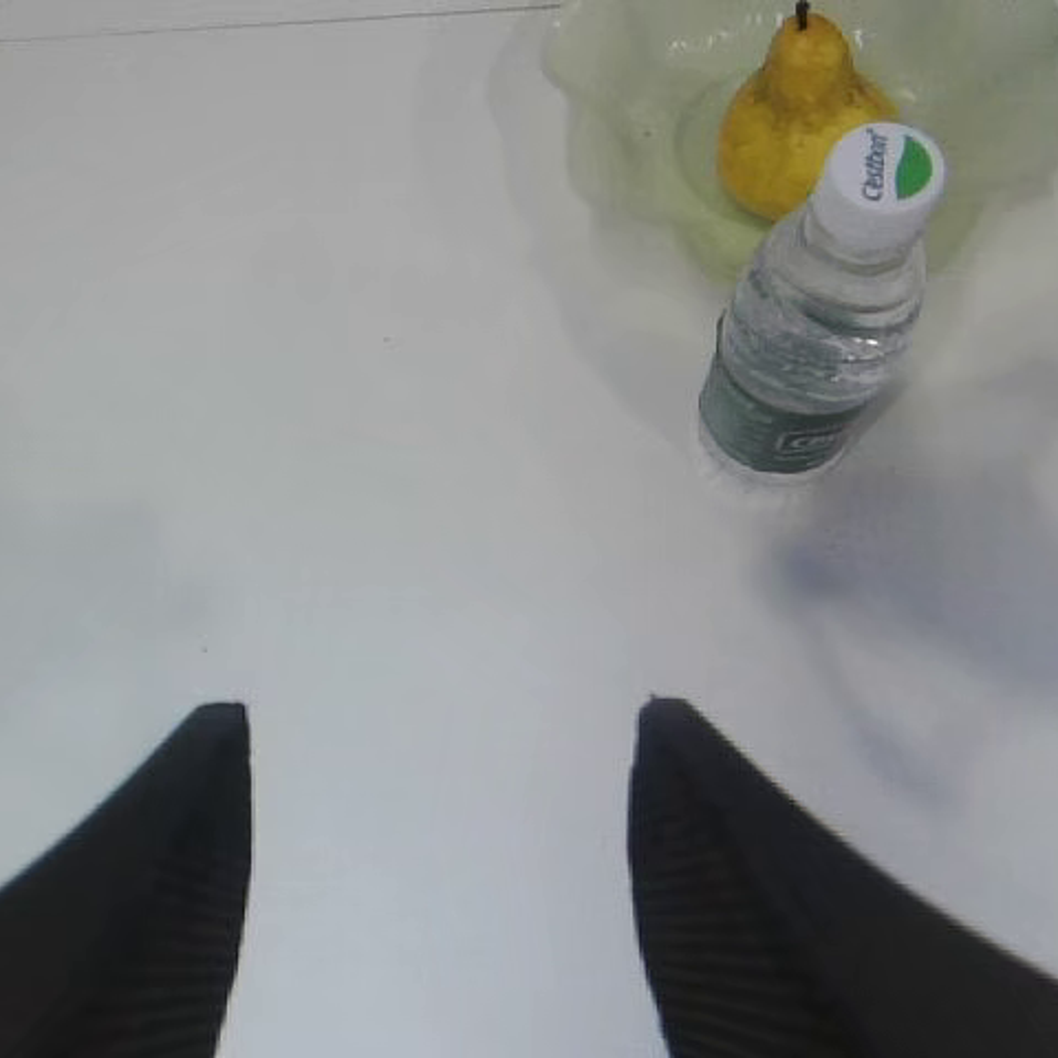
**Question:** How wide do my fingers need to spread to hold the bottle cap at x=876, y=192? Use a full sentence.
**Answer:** Measured across, the bottle cap at x=876, y=192 comes to 0.03 m.

